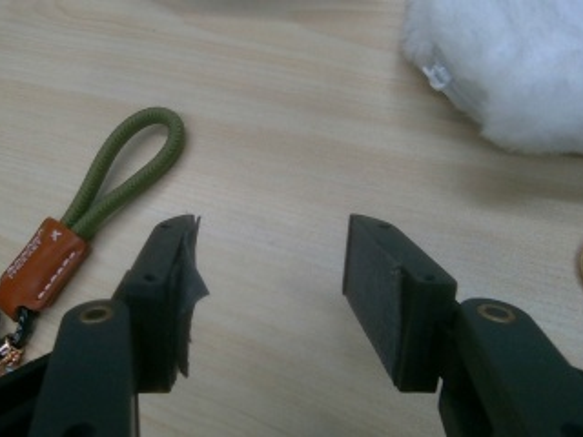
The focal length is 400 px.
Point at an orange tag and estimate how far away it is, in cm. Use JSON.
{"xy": [37, 275], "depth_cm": 14.9}
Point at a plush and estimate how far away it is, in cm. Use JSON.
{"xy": [520, 57], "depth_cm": 11.4}
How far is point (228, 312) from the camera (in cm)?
14.0
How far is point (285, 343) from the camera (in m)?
0.131
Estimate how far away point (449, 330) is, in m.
0.069
